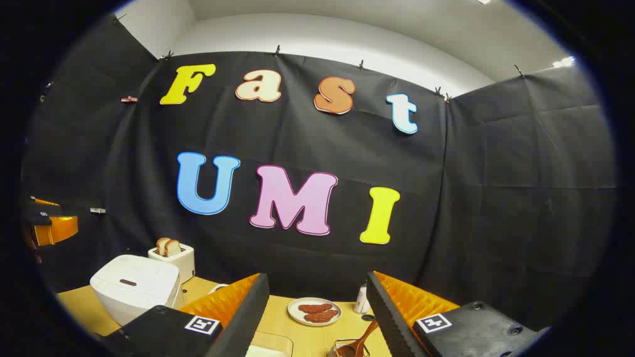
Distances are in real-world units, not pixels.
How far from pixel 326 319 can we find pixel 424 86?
1.576m

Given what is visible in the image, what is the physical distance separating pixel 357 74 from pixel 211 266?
1.375 metres

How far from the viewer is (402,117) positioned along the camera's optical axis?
0.998 meters

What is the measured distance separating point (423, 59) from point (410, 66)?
25.6 cm

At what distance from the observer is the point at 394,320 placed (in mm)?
67

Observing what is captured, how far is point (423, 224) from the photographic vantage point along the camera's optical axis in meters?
0.936

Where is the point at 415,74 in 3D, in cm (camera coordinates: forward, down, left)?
(112.4, -84.2, -69.3)

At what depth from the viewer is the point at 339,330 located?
1.566 ft

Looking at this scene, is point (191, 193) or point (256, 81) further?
point (256, 81)

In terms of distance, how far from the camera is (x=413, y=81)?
3.612ft

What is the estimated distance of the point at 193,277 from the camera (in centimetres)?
67.5

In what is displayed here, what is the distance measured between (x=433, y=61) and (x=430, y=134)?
944 millimetres

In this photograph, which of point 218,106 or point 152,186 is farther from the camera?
point 218,106

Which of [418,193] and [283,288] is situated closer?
[283,288]

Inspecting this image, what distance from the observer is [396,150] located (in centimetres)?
96.4

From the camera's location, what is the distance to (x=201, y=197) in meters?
0.797

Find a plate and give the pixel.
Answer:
(314,312)

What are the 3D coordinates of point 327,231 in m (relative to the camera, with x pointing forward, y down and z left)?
(0.870, 0.267, -0.047)
